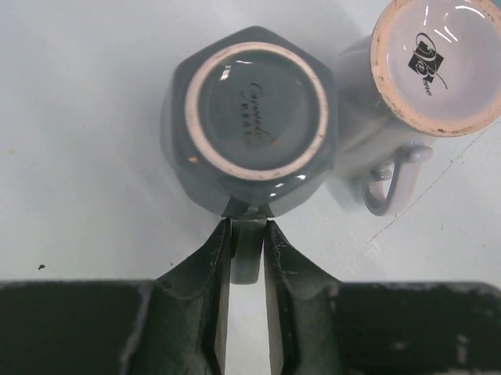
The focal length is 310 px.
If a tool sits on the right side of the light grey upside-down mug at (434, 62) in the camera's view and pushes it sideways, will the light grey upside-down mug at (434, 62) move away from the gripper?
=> no
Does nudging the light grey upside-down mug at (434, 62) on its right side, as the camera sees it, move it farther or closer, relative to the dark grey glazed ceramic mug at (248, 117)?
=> closer
